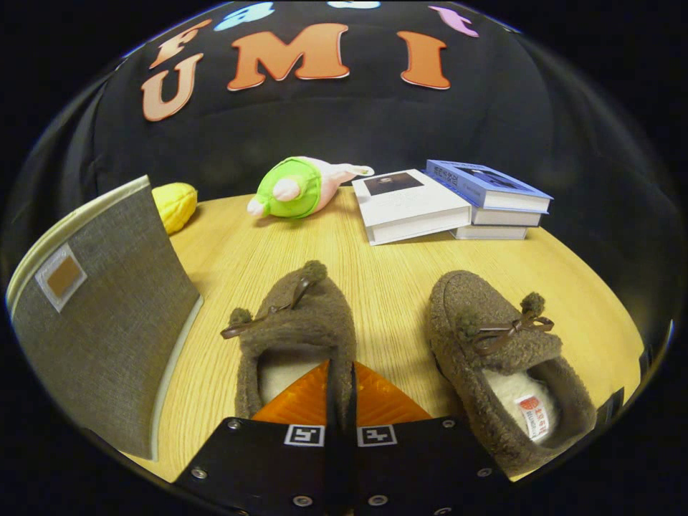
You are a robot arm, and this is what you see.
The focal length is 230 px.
- which nearer the green plush toy at column 297, row 188 or the wooden table at column 380, row 287: wooden table
- pixel column 145, row 221 depth estimate (mm): 151
- farther from viewpoint pixel column 369, row 292 vs pixel column 406, row 144: pixel column 406, row 144
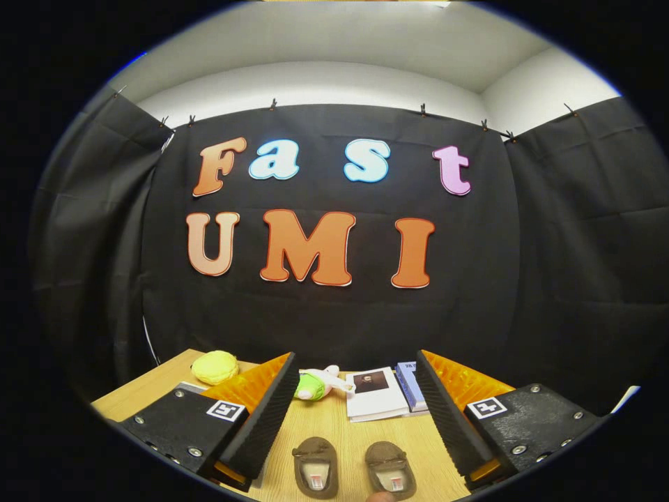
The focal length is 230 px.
- which nearer the desk at column 338, row 424 or pixel column 309, row 132: desk at column 338, row 424
- pixel column 382, row 299 depth estimate (mm): 820
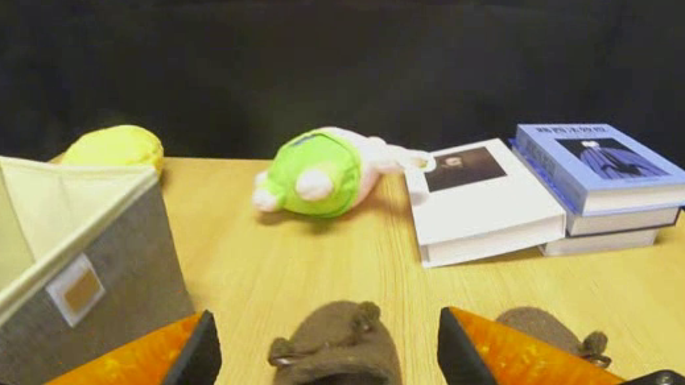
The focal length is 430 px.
- which nearer pixel column 29, row 292 or the green plush toy at column 316, row 174: pixel column 29, row 292
- the white book at column 479, row 201 depth estimate (mm): 452
